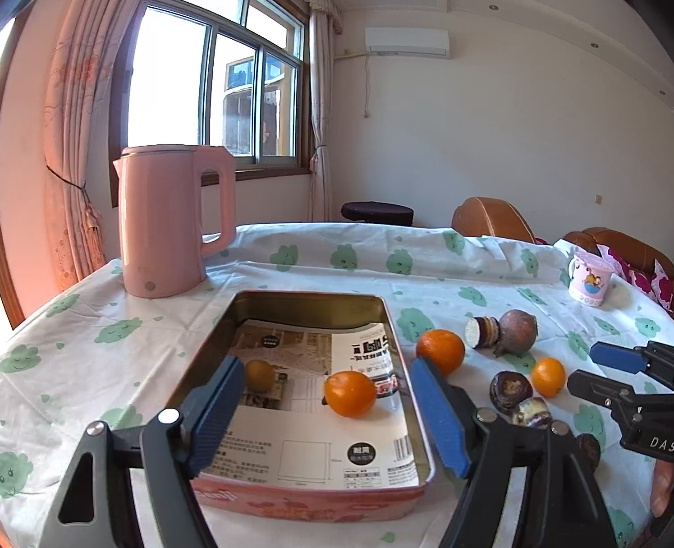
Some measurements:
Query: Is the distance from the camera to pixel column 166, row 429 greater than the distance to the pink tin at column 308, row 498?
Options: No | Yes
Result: No
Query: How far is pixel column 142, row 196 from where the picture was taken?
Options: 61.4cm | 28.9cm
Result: 28.9cm
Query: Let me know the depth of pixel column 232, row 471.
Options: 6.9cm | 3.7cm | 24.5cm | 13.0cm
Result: 13.0cm
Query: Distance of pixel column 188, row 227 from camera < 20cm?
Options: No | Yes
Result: No
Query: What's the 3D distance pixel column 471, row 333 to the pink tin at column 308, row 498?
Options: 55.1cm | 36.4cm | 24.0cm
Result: 24.0cm
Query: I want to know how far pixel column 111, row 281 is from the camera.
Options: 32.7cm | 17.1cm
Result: 32.7cm
